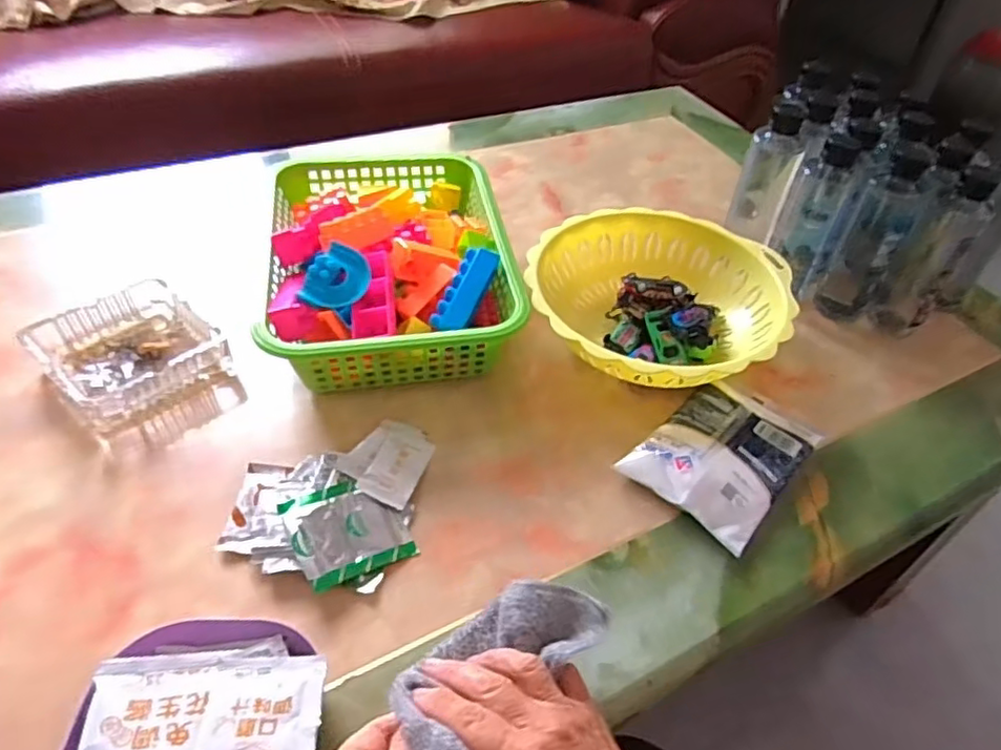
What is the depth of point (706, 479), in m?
0.546
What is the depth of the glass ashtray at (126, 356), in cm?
57.0
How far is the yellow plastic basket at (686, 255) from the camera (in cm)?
65.1
